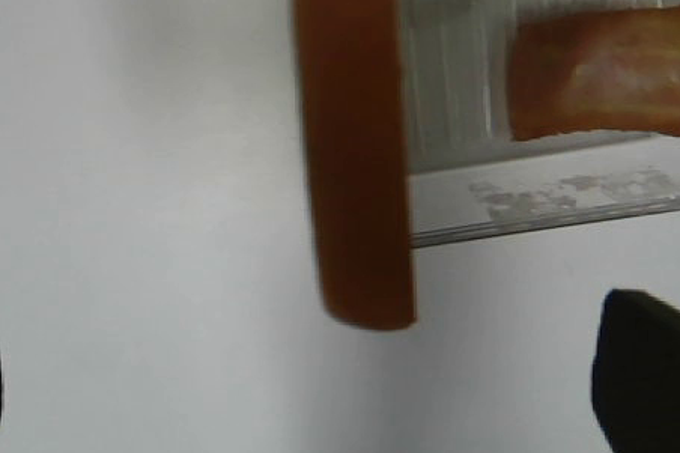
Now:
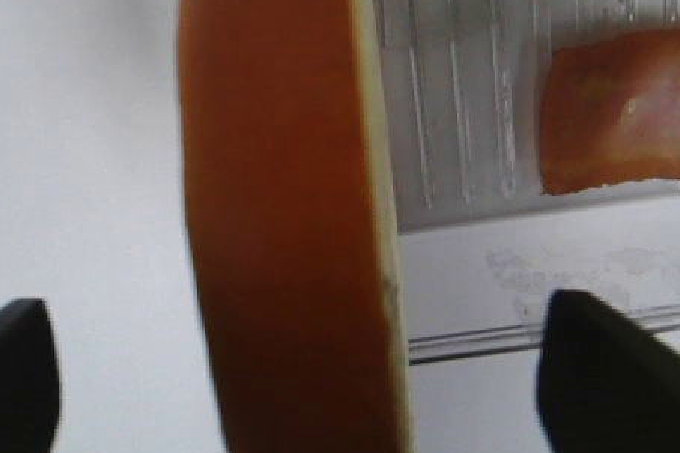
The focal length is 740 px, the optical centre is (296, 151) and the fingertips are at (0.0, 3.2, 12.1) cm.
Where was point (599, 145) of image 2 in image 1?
[555, 101]
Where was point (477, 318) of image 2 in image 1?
[461, 220]
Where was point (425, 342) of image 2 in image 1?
[422, 235]
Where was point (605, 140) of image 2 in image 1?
[560, 97]
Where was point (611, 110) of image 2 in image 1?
[563, 73]
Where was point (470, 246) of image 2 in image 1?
[456, 181]
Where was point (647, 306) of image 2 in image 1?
[589, 206]
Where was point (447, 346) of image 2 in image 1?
[439, 237]
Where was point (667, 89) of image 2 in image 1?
[605, 57]
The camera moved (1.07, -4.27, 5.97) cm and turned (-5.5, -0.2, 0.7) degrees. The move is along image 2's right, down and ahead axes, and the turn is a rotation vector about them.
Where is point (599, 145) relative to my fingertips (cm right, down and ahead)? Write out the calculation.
In image 1: (555, 101)
Lens distortion: small
Corrected for the turn = (555, 101) rotated by (5.5, 0.2, -0.7) degrees = (560, 26)
Parallax in y = 26 - 145 = -119 px
Pixels from centre = 26 - 151 = -125 px
Depth = (focal length * move down - pixels from centre * move ahead) / parallax = (740 * (-4.27) - (-125) * 5.97) / (-119) = (-3159.8 - (-746.25)) / (-119) = -2413.55 / (-119) = 20.3 cm
Right of the camera = (x - centre x) * depth / focal length = (599 - 296) * 20.3 / 740 = 8.3 cm
Down from the camera = (y - centre y) * depth / focal length = (145 - 151) * 20.3 / 740 = -0.2 cm
Offset = (right, down, depth) - fingertips = (8.3, -0.2, 20.3) - (0.0, 3.2, 12.1) = (8.3, -3.4, 8.2) cm
Between the fingers? no
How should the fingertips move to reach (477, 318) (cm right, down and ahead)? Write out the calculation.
In image 1: (461, 220)
Lens distortion: small
Corrected for the turn = (461, 220) rotated by (5.5, 0.2, -0.7) degrees = (463, 147)
Parallax in y = 147 - 318 = -171 px
Pixels from centre = 147 - 151 = -4 px
Depth = (focal length * move down - pixels from centre * move ahead) / parallax = (740 * (-4.27) - (-4) * 5.97) / (-171) = (-3159.8 - (-23.88)) / (-171) = -3135.92 / (-171) = 18.3 cm
Right of the camera = (x - centre x) * depth / focal length = (477 - 296) * 18.3 / 740 = 4.5 cm
Down from the camera = (y - centre y) * depth / focal length = (318 - 151) * 18.3 / 740 = 4.1 cm
Offset = (right, down, depth) - fingertips = (4.5, 4.1, 18.3) - (0.0, 3.2, 12.1) = (4.5, 0.9, 6.2) cm
Between the fingers? no
